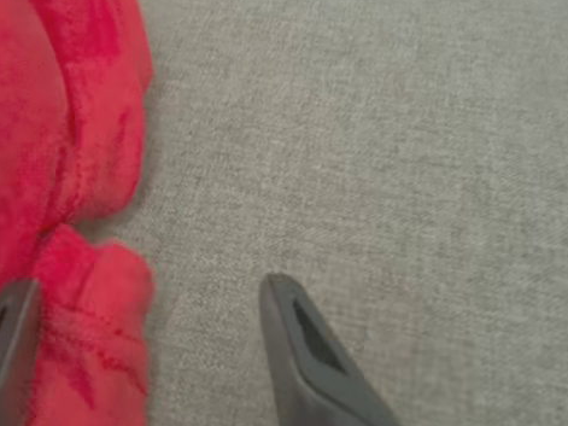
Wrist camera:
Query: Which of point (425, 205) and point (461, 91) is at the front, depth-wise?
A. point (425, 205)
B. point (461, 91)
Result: A. point (425, 205)
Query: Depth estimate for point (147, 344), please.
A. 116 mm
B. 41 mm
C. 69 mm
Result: A. 116 mm
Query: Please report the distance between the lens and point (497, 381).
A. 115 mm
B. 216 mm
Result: A. 115 mm
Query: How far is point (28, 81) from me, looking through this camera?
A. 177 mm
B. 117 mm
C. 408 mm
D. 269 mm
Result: B. 117 mm
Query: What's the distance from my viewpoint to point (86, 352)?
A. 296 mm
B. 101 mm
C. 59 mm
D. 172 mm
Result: B. 101 mm
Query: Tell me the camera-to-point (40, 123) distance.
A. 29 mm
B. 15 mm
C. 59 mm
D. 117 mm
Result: D. 117 mm
